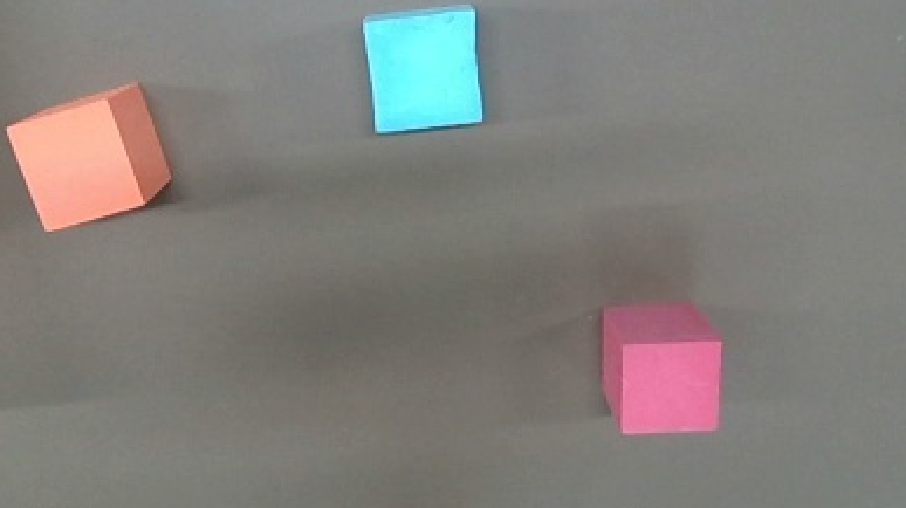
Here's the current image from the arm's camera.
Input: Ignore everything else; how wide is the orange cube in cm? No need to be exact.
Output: Around 8 cm, I'd say.
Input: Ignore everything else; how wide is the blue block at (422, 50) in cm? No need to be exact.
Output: Around 6 cm, I'd say.
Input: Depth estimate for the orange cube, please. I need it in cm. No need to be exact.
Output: Its depth is about 49 cm.
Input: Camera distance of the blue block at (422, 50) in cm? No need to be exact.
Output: Depth: 48 cm.
